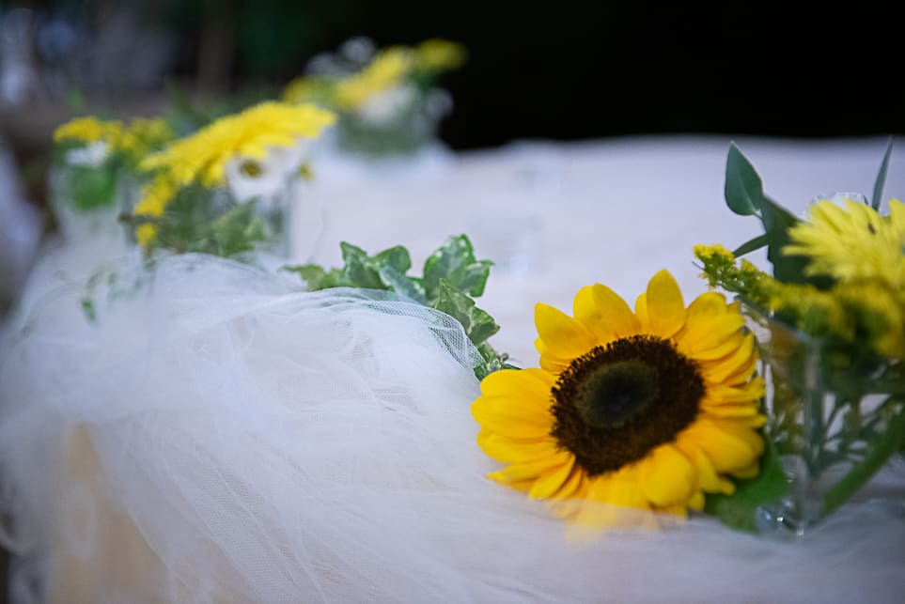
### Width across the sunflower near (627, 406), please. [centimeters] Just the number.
11

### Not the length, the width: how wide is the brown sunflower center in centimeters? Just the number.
6

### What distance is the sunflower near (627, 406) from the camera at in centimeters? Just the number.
48

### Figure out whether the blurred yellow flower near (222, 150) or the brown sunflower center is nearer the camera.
brown sunflower center

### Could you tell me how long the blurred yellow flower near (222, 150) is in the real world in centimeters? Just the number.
11

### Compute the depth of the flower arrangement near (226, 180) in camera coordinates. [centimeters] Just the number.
68

